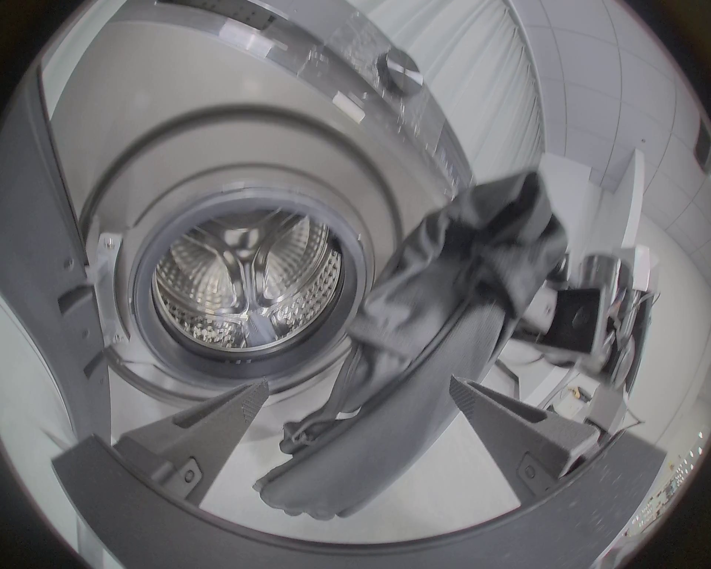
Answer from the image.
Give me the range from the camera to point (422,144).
20.5 cm.
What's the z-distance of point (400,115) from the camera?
16.8 cm.
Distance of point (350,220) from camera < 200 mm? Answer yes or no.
No.
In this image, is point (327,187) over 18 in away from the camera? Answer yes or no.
No.
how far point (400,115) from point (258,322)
55.3 cm.
